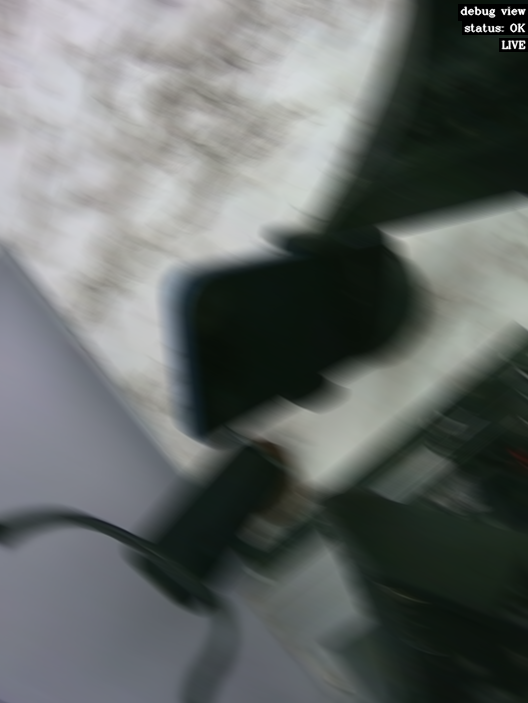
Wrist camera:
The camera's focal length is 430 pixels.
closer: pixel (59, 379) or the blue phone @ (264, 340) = The blue phone @ (264, 340)
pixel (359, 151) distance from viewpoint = 3.9 inches
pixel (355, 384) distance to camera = 16.4 inches
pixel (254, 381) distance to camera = 7.1 inches
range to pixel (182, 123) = 17.8 inches
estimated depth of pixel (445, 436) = 15.6 inches
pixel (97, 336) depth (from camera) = 21.1 inches
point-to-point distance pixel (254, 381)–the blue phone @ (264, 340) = 0.7 inches
